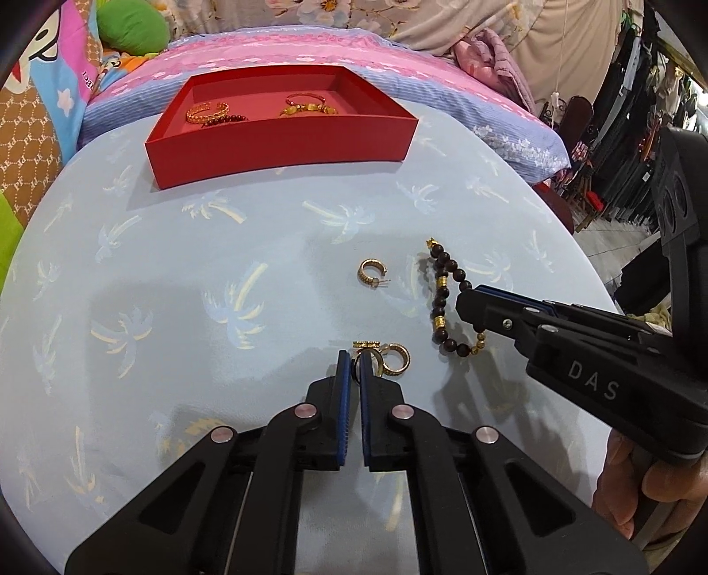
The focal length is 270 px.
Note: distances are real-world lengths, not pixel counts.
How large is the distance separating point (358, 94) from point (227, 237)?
283 millimetres

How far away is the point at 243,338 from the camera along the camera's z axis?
0.438ft

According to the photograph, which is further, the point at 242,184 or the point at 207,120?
the point at 207,120

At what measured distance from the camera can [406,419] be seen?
0.074 m

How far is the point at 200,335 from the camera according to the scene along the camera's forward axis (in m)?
0.129

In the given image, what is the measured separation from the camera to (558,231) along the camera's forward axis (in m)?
0.264

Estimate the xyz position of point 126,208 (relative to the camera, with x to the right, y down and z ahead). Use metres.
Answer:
(-0.193, -0.067, 0.164)

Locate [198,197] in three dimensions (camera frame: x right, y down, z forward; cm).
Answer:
(-12.3, -7.1, 18.2)

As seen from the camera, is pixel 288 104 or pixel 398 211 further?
pixel 288 104

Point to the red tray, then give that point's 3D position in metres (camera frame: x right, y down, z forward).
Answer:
(282, 141), at (-0.058, -0.119, 0.195)

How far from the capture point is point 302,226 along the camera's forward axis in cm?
18.2

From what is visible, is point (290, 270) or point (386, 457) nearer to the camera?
point (386, 457)

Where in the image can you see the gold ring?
[370,358]

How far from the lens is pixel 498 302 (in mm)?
121

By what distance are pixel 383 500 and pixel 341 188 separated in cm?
21.6

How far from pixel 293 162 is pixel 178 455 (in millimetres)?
230

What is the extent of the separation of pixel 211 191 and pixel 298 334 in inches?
5.54

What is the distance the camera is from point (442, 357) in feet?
0.488

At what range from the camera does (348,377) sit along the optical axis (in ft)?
0.332
